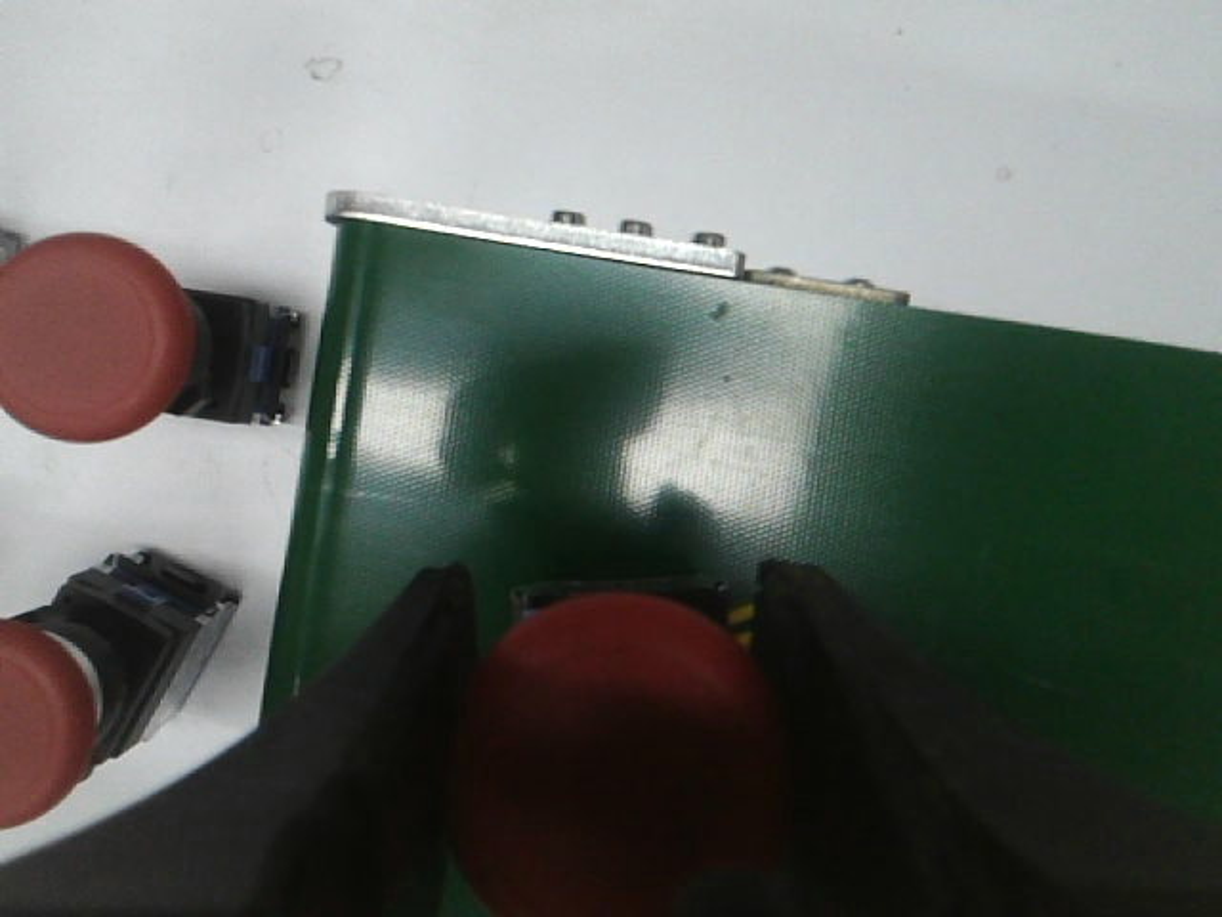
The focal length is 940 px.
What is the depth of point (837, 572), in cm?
18.1
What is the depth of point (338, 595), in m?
0.18
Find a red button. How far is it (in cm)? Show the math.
Location: (100, 333)
Edge pixels: (98, 235), (98, 440)
Size in pixels = 440 - 235 = 205 px
Actual size ≈ 3.7 cm
Depth = focal length · actual size / size in pixels = 940 · 3.7 / 205 = 17.0 cm
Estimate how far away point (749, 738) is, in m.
0.10
